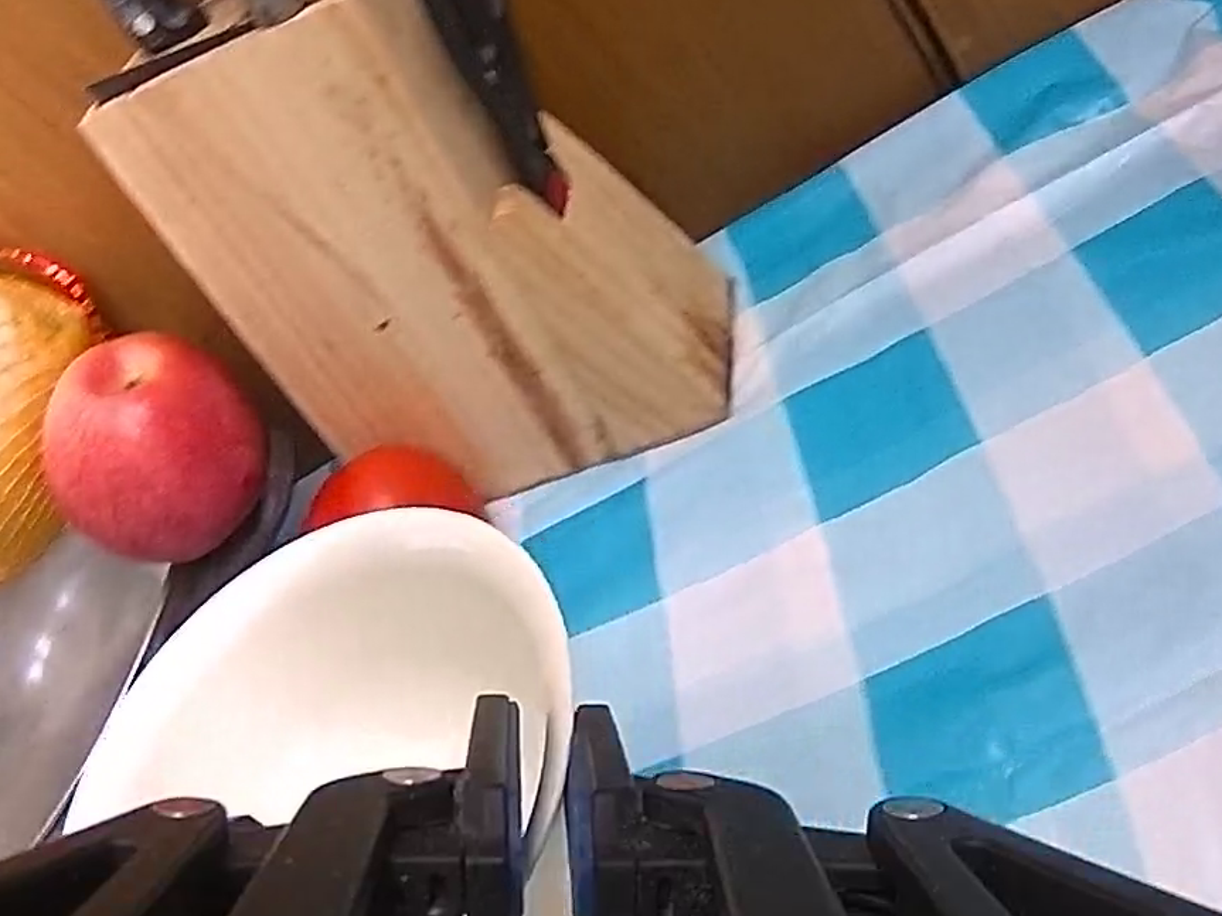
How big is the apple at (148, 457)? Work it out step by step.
Real size ≈ 7.9 cm
Endpoints: (103, 547), (202, 350)
Size in the image = √((202 - 103)² + (547 - 350)²) = 220 px
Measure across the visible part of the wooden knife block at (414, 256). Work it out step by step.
Real size ≈ 13.8 cm
Endpoints: (272, 373), (569, 131)
Size in the image = √((569 - 272)² + (373 - 131)²) = 383 px
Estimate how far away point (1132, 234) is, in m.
0.292
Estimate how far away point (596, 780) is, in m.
0.112
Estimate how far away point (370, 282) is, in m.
0.342
